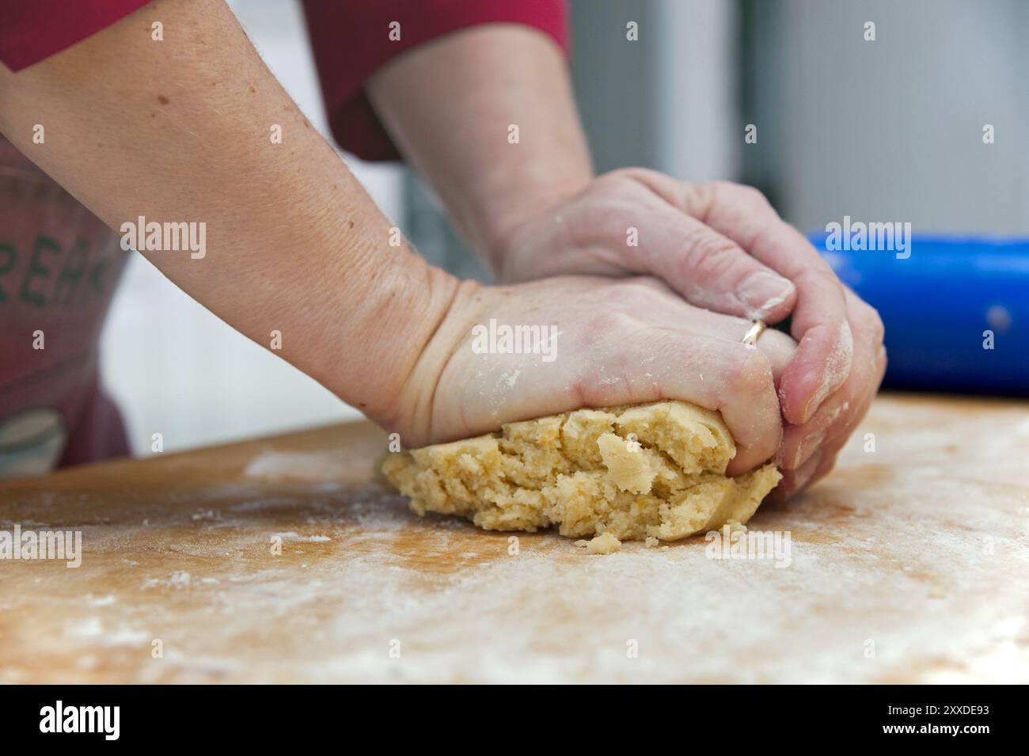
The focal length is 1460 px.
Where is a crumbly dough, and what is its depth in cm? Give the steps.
Location: (590, 475)
Edges: (386, 475), (778, 472)
Size in pixels = sqrt((778 - 386)**2 + (475 - 472)**2) = 392 px
Real size ~ 12.5 cm
Distance = focal length * real size / size in pixels = 1460 * 12.5 / 392 = 46.6 cm
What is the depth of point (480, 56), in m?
0.593
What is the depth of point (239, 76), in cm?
42.5
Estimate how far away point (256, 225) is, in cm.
43.6
